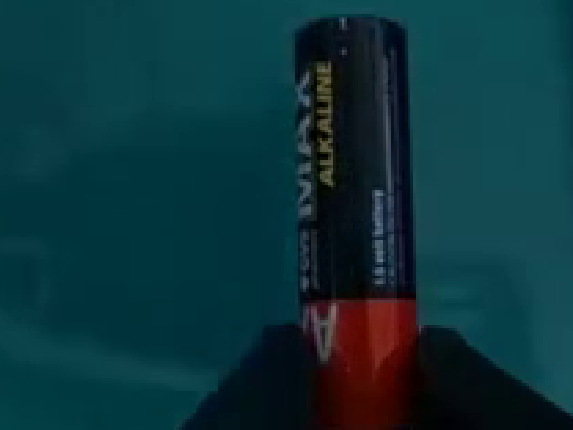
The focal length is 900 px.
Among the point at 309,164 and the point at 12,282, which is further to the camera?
the point at 12,282

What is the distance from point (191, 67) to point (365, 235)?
2.09 inches

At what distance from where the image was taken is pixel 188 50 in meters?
0.14

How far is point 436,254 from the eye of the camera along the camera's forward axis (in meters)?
0.14

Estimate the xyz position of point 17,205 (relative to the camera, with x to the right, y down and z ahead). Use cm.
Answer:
(-4.1, -0.1, 13.4)

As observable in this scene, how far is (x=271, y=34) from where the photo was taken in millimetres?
138

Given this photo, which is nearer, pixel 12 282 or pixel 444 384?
pixel 444 384

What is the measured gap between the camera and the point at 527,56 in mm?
141

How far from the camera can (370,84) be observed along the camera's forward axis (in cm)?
9.7

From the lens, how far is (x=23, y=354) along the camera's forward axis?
0.444 feet

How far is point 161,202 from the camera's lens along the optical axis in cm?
13.6

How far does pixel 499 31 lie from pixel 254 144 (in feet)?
0.14

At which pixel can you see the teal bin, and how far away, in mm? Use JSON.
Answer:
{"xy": [67, 12], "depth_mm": 135}

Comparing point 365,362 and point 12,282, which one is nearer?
point 365,362

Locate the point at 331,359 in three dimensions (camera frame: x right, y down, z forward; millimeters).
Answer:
(5, 15, 95)

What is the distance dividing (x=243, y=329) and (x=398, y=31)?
57 mm

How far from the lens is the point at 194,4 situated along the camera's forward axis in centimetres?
13.7
